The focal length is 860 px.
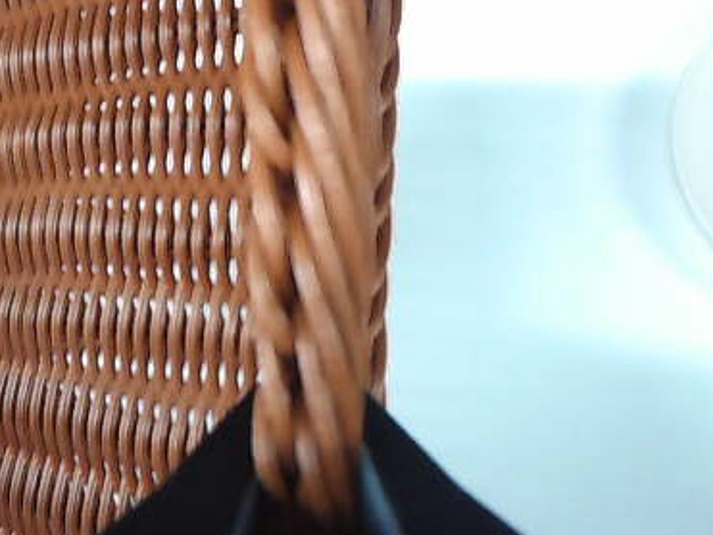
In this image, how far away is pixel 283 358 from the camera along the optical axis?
10.6 centimetres

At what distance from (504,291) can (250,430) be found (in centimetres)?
32.0

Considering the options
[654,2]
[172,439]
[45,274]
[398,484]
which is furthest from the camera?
[654,2]

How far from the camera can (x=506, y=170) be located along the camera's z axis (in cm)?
45.2

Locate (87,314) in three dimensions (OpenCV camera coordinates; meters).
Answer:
(-0.066, 0.012, 0.210)

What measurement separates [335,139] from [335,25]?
0.045 feet

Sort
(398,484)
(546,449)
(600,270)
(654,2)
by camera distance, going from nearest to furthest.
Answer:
(398,484) → (546,449) → (600,270) → (654,2)

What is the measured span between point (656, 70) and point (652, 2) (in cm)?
4.7

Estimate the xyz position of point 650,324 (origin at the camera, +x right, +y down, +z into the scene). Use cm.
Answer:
(13.1, 2.5, 39.9)

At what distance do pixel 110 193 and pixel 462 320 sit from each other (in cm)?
24.2

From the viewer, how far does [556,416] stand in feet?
1.274

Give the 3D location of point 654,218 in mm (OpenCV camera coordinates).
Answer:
(141, -24, 422)

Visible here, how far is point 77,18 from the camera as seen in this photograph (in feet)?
0.711

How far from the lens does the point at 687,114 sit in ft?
1.363

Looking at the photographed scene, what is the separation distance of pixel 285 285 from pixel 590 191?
35.4 centimetres

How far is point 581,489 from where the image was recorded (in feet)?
1.222

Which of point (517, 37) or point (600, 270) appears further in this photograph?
point (517, 37)

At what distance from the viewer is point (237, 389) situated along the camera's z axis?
7.24 inches

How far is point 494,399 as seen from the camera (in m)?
0.397

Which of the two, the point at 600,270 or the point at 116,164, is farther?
the point at 600,270

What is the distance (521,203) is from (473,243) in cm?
3.2

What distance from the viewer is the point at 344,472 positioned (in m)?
0.107

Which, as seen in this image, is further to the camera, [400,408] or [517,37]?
[517,37]
